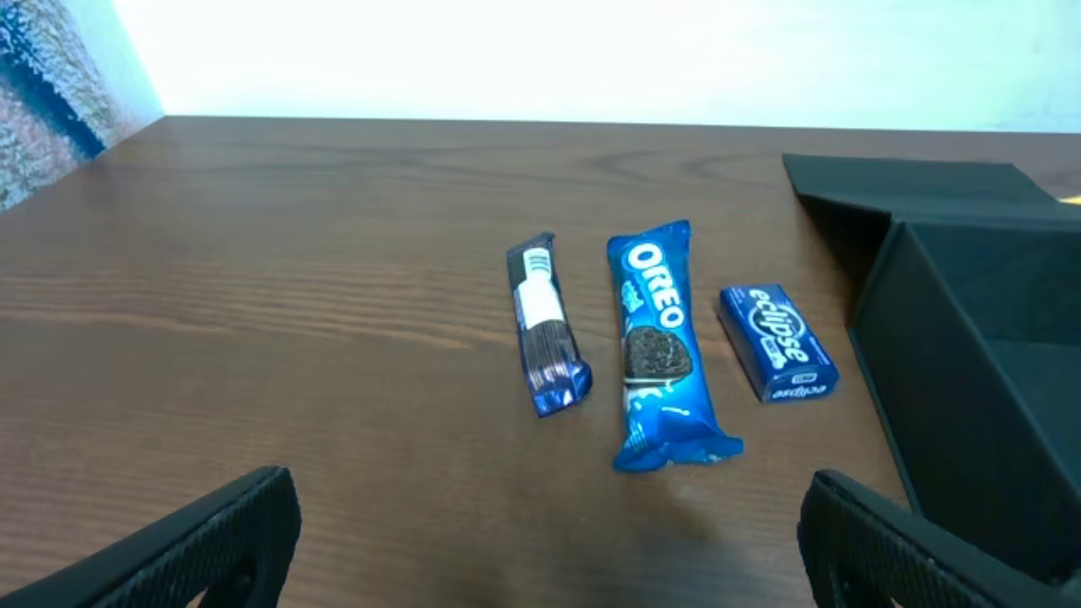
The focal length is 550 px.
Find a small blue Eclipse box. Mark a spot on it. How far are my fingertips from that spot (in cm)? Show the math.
Where the fingertips would meet: pixel (539, 499), depth ≈ 9.5 cm
Small blue Eclipse box: pixel (786, 362), depth ≈ 28.8 cm
Ahead = object depth − fingertip depth = 28.8 − 9.5 = 19.3 cm
Right of the fingertips ≈ 12.8 cm
Down from the fingertips ≈ -0.4 cm
Distance = √(ahead² + right² + down²) = √(19.3² + 12.8² + (-0.4)²) = 23.2 cm
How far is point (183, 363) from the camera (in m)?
0.333
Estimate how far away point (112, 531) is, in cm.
25.2
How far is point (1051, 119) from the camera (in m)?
0.553
